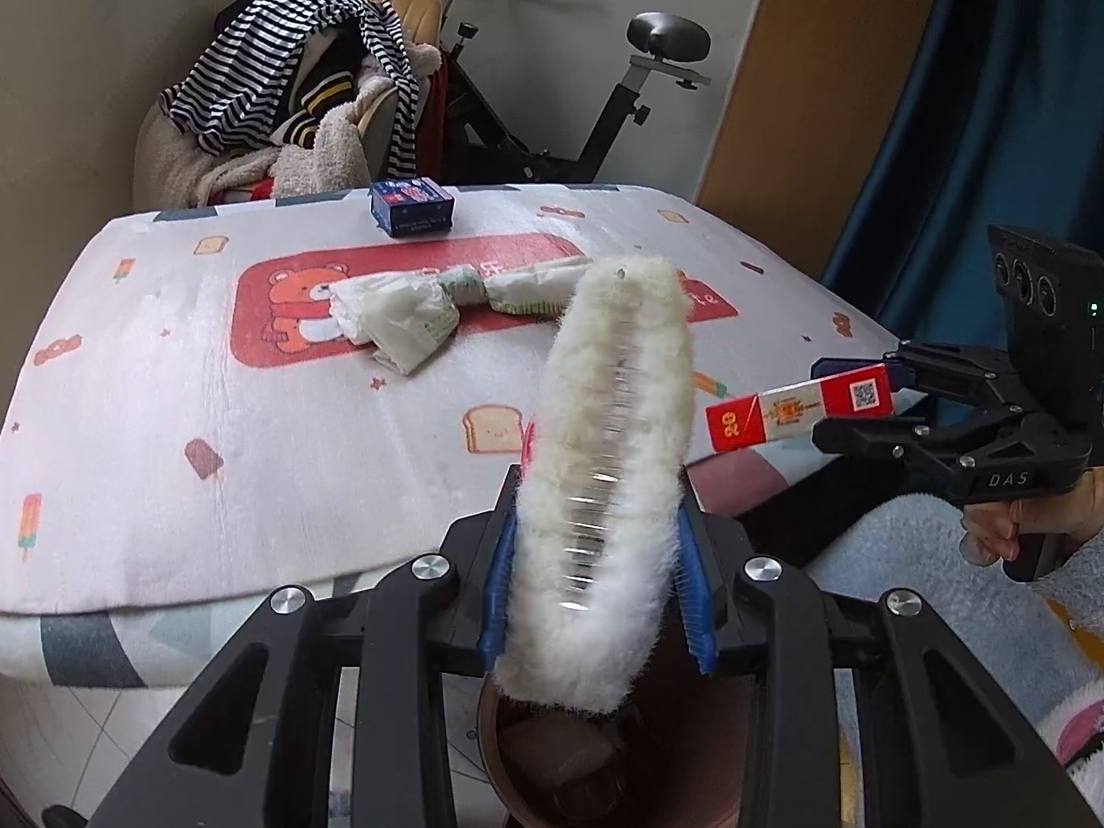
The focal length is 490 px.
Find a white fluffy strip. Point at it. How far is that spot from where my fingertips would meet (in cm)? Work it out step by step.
Where the fingertips would meet: at (593, 478), depth: about 13.1 cm
White fluffy strip: at (564, 658), depth: about 8.5 cm
Ahead = object depth - fingertip depth = 8.5 - 13.1 = -4.6 cm
Right of the fingertips: about -0.6 cm
Down from the fingertips: about 2.8 cm
Total distance = sqrt(ahead^2 + right^2 + down^2) = sqrt((-4.6)^2 + (-0.6)^2 + 2.8^2) = 5.4 cm
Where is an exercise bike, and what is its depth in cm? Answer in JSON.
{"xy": [481, 150], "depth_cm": 121.6}
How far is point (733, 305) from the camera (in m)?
0.538
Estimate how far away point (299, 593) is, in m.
0.068
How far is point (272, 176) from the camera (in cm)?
67.6
